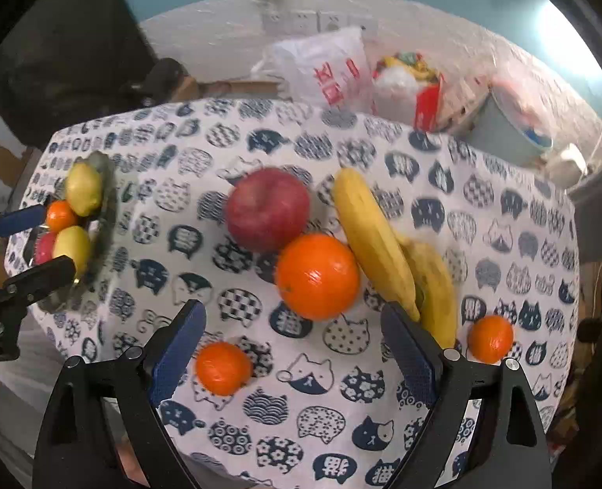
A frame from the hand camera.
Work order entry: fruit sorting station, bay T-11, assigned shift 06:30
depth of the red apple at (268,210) 17.1 centimetres
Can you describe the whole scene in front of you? Various fruits, including bananas, a red apple and orange citrus fruits, lie on a table covered with a cat-patterned cloth. More fruit sits in a dish on the left, and dark gripper fingers reach in from the edges. Behind the table are plastic bags, a bucket and other clutter.
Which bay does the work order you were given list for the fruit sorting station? Bay T-11
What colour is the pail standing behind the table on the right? The pail is a greyish blue.
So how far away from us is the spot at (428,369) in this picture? 6.5 centimetres
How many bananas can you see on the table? Two bananas
